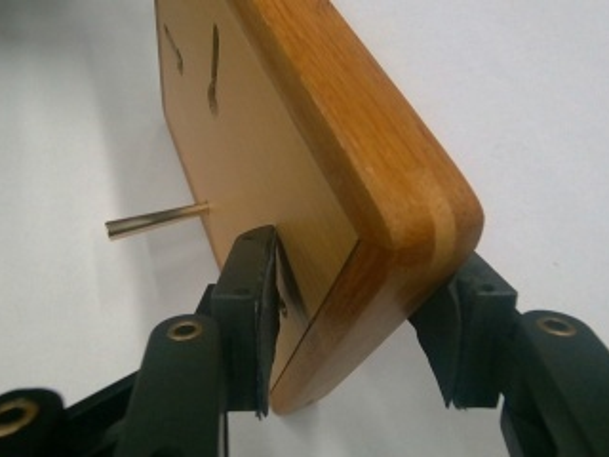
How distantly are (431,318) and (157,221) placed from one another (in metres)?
0.13

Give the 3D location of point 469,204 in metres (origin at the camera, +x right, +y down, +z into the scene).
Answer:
(0.025, -0.004, 0.063)

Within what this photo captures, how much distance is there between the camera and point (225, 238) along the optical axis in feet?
0.54

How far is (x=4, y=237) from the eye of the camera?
0.630 ft

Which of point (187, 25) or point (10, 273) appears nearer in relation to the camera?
point (187, 25)

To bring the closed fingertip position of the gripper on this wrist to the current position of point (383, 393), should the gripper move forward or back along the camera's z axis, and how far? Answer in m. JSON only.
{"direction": "forward", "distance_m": 0.052}

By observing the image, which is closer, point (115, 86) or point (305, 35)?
point (305, 35)

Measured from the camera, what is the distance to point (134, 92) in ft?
0.79

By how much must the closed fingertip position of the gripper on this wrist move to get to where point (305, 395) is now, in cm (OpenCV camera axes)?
(-0.9, 4.4, 1.4)

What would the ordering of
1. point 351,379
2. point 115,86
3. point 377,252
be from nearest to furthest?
1. point 377,252
2. point 351,379
3. point 115,86

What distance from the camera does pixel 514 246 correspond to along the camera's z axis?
0.20 meters

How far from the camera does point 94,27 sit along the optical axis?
0.27 m

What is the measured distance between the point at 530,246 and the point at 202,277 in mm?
156

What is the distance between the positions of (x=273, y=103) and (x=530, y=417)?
68mm

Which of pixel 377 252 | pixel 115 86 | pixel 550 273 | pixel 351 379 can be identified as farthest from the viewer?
pixel 115 86

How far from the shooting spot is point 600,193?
216 millimetres

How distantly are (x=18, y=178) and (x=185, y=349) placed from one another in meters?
0.20

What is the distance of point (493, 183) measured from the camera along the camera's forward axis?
0.22 meters

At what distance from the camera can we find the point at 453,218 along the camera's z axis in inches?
2.42

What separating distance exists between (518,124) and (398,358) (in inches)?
6.21

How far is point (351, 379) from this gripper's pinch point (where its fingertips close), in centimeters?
7.7

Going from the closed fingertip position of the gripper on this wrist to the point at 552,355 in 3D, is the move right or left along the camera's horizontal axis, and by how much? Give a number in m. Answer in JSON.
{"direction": "right", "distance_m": 0.026}

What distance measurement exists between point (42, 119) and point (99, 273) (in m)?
0.11

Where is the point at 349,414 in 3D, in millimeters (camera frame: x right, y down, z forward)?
(17, 72, 160)

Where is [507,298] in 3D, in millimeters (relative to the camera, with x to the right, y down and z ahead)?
(34, 12, 69)

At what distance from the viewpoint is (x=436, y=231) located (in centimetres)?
6.0

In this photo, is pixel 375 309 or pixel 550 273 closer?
pixel 375 309
